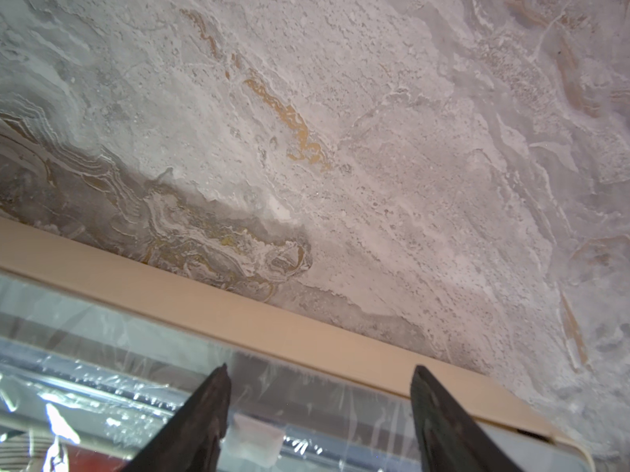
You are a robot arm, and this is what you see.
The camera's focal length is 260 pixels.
Estimate how far from the lens pixel (268, 109) is. 0.162 meters
What's the z-distance of pixel (478, 360) from the camera? 0.173 meters
For this image, determine the depth of the wrap seen at (102, 388). 0.096 meters
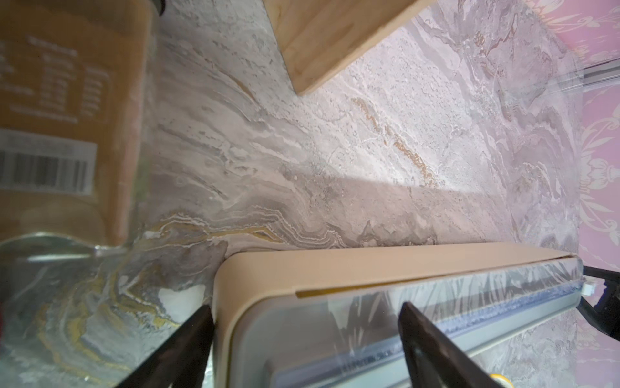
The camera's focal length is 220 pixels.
Estimate how far from the lens pixel (91, 214) is. 0.065 meters
What's the z-distance of pixel (443, 228) from the camera? 0.224 meters
For this image, determine the depth of pixel (550, 130). 0.370 meters
